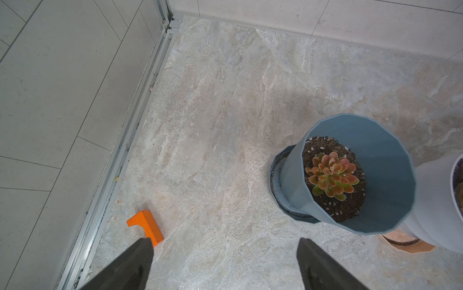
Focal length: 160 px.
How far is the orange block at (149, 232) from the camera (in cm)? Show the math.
Real size: about 5.8 cm
Edges: (136, 214), (157, 243)
Size in the image = sqrt((157 - 136)^2 + (243 - 214)^2) = 36 px
Depth = focal length * real size / size in the image = 160 * 5.8 / 36 = 25.8 cm
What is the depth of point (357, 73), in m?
0.380
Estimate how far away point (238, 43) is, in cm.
40.1
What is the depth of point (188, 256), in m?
0.283
